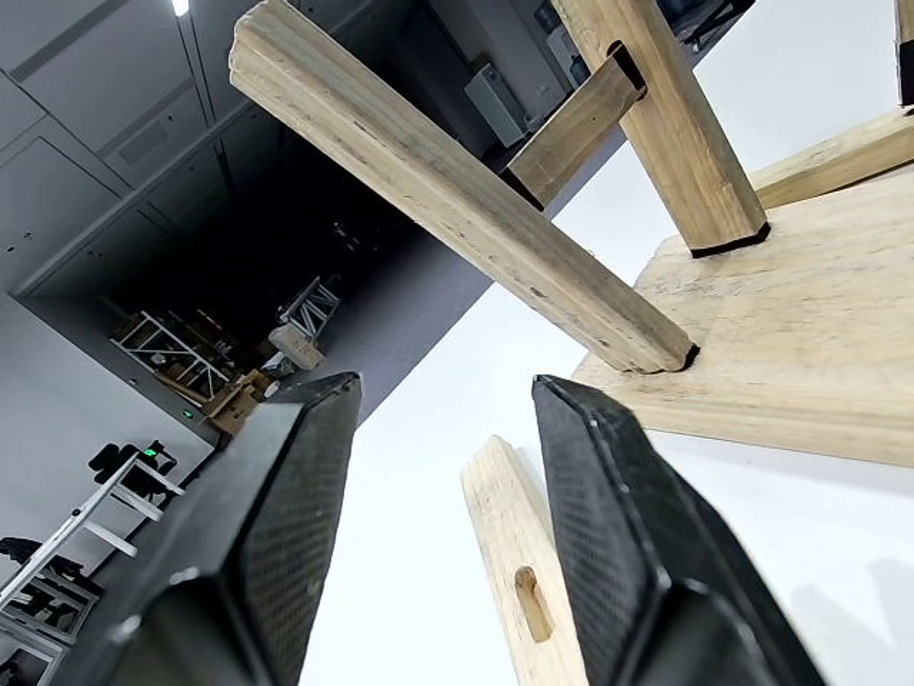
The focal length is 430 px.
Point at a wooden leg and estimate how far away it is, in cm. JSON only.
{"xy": [287, 63], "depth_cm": 13.9}
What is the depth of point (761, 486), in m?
0.161
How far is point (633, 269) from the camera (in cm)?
34.1
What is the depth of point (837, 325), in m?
0.160
